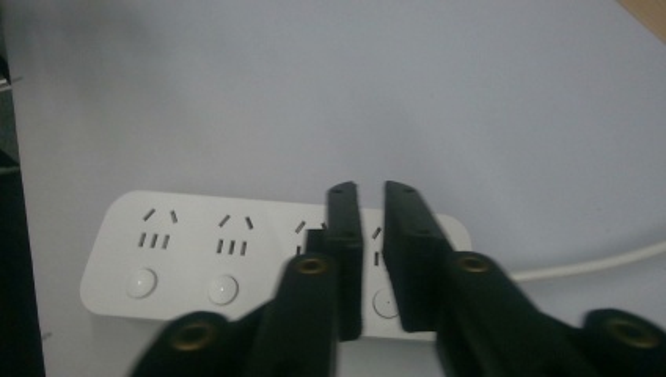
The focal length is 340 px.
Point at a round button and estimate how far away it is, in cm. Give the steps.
Location: (223, 286)
Edges: (209, 289), (237, 289)
Span in pixels = 237 − 209 = 28 px
Actual span ≈ 1.4 cm
Distance from the camera = focal length × actual span ÷ span in pixels = 340 × 1.4 ÷ 28 = 17.0 cm
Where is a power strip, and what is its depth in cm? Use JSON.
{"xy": [190, 255], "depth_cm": 18.0}
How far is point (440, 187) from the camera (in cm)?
23.6
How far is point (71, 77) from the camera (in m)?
0.26
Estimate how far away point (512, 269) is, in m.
0.21
